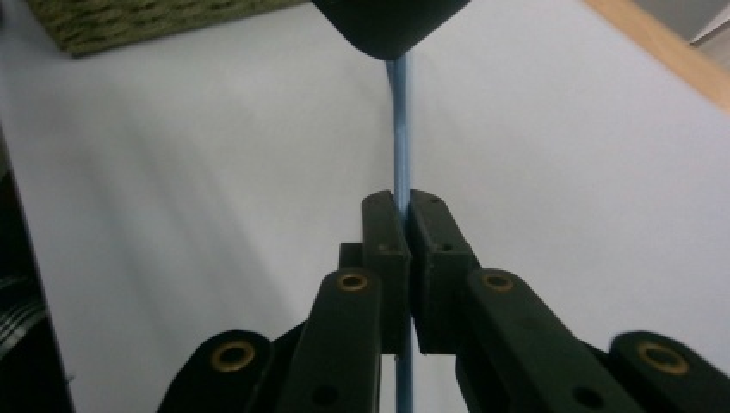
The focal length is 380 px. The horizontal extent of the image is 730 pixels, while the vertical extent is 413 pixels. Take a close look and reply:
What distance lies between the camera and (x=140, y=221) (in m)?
0.219

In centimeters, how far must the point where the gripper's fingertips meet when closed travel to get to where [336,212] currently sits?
12.7

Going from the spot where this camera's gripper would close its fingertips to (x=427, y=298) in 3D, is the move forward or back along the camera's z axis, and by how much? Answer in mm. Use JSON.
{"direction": "back", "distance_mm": 33}

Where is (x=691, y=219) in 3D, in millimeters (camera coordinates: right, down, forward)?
(235, 10, 267)

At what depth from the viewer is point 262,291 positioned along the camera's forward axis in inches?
8.22

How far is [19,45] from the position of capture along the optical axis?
26.5 cm

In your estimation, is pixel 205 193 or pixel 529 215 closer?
pixel 205 193

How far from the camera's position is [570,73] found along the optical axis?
0.326 meters

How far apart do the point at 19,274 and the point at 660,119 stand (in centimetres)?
49.0

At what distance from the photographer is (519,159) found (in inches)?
10.78

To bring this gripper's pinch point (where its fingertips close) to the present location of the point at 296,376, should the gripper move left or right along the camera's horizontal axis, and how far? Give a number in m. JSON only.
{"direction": "left", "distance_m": 0.018}

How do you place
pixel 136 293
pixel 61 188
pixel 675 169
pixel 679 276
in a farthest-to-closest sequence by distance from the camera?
pixel 675 169 → pixel 679 276 → pixel 61 188 → pixel 136 293

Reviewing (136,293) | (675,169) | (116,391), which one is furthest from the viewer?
(675,169)

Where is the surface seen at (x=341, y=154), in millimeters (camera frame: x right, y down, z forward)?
(-15, -36, 257)

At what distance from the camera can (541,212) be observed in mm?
255

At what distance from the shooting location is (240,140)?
0.829ft

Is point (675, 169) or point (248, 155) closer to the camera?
point (248, 155)

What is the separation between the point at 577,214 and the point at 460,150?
0.300 feet

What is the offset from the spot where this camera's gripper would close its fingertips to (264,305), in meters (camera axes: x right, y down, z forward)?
(-0.064, 0.048, 0.093)

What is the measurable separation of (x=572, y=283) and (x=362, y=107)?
185 millimetres

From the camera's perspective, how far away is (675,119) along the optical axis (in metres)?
0.315

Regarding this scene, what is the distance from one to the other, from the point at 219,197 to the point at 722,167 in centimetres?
37.9

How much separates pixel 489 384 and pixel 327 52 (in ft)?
0.943

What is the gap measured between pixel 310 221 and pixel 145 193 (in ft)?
0.334

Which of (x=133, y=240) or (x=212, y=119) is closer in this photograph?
(x=133, y=240)

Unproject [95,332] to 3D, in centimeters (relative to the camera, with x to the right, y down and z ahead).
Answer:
(-13.7, 6.5, 18.9)

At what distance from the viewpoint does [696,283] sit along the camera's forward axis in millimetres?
243
